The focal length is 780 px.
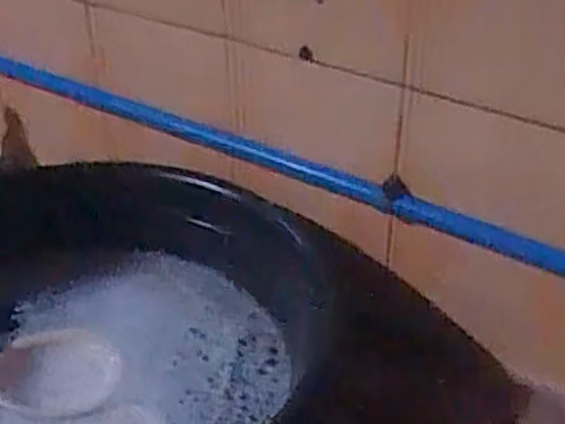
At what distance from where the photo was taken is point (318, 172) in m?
0.761

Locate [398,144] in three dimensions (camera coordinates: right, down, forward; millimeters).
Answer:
(115, -67, 779)

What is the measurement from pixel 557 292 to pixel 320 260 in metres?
0.232

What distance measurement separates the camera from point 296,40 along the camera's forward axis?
0.732m

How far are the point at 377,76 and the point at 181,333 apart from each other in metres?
0.307

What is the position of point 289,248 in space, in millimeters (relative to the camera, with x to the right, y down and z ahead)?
(7, 38, 804)

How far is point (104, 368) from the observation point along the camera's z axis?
2.342ft

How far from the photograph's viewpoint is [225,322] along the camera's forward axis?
760 millimetres

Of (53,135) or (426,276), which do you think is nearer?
(426,276)

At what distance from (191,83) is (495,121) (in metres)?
0.350

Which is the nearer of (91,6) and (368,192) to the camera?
(368,192)

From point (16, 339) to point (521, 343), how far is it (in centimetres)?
48.2

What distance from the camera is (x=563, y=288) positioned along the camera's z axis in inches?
26.63

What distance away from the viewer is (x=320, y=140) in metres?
0.830

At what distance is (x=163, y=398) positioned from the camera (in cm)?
68.9

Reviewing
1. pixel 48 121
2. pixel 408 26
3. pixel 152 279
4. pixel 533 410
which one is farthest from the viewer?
pixel 48 121

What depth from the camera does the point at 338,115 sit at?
77.8cm

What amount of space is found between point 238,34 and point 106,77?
0.670 ft

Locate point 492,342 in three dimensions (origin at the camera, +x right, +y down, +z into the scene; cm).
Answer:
(20.4, 12.7, 75.2)

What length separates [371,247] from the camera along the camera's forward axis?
2.554 feet

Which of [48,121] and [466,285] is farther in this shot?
[48,121]

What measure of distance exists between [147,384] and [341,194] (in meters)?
0.256

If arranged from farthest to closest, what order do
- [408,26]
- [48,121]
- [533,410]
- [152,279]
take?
[48,121] > [152,279] > [533,410] > [408,26]
